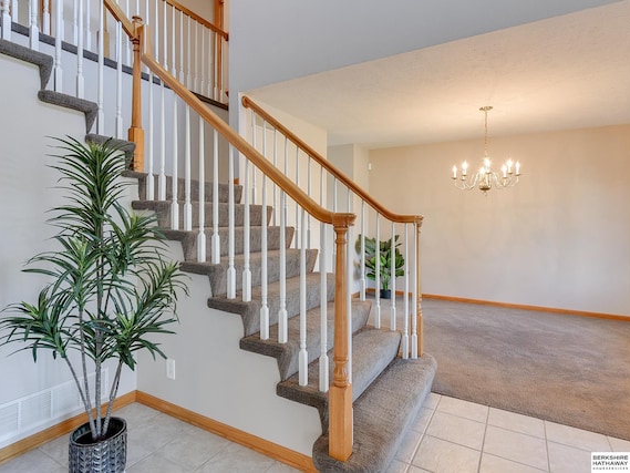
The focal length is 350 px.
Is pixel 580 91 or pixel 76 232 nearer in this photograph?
pixel 76 232

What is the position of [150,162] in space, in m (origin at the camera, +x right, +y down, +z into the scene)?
(-1.08, -0.49, 2.29)

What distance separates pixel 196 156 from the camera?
144 inches

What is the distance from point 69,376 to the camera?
207 cm

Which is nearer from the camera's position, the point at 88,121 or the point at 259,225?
the point at 88,121

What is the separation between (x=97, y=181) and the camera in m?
1.57

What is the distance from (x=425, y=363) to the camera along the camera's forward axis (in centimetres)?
246

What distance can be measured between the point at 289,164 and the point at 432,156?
2.67 m

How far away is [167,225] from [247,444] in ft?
4.42

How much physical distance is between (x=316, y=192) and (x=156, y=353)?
7.80 ft

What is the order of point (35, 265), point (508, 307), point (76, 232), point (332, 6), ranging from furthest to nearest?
point (508, 307) → point (332, 6) → point (35, 265) → point (76, 232)

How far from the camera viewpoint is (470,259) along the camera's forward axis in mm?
5107

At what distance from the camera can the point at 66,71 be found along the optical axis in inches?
109

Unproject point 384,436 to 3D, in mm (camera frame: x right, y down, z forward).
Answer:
(332, 956, 1668)

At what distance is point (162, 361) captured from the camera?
2.24m

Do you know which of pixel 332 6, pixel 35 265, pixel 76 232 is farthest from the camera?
pixel 332 6

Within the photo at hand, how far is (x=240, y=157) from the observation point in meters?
2.91

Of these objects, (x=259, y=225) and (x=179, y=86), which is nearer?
(x=179, y=86)

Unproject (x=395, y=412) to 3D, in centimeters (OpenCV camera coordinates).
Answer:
(43, 93, 185)

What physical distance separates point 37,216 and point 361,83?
2483 millimetres

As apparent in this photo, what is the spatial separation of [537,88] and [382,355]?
2.64 meters

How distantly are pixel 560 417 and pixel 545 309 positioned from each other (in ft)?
9.56

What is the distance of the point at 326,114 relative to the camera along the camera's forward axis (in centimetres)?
378
